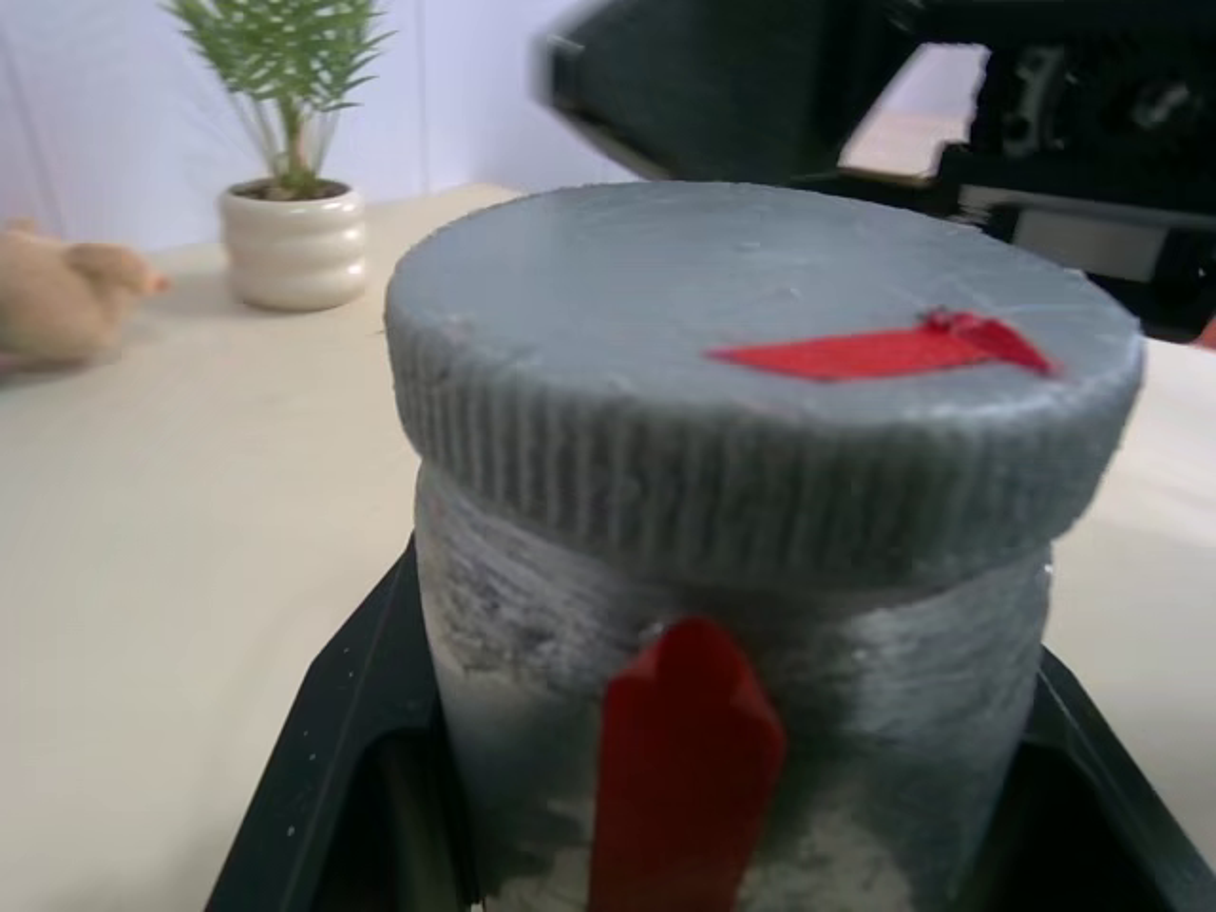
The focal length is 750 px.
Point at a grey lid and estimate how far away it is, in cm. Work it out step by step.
Position in the image: (631, 479)
Edges: (387, 336), (1120, 435)
Size in pixels = sqrt((1120 - 387)^2 + (435 - 336)^2) = 740 px
Real size: about 5.7 cm
Depth = focal length * real size / size in pixels = 750 * 5.7 / 740 = 5.8 cm
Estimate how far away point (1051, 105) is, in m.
0.104
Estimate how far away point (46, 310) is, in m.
0.389
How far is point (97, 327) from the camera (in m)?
0.409
